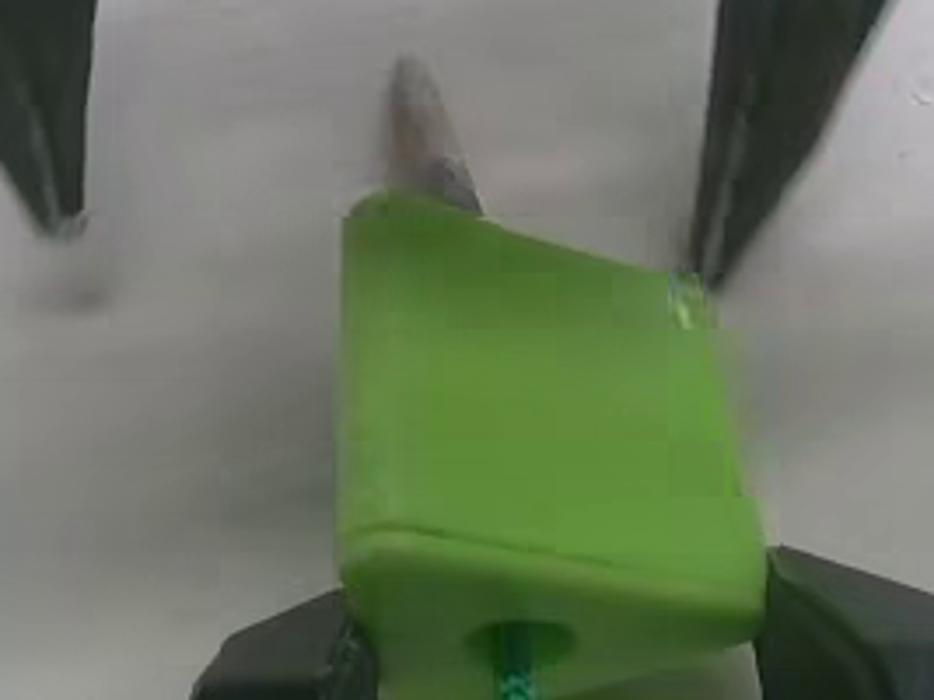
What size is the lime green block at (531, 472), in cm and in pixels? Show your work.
Physical size ≈ 3.7 cm
Opposite edges: (473, 217), (581, 687)
Apparent size = sqrt((581 - 473)^2 + (687 - 217)^2) = 482 px
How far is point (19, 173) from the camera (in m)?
0.133
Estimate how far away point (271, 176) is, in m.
0.150
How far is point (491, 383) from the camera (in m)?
0.097
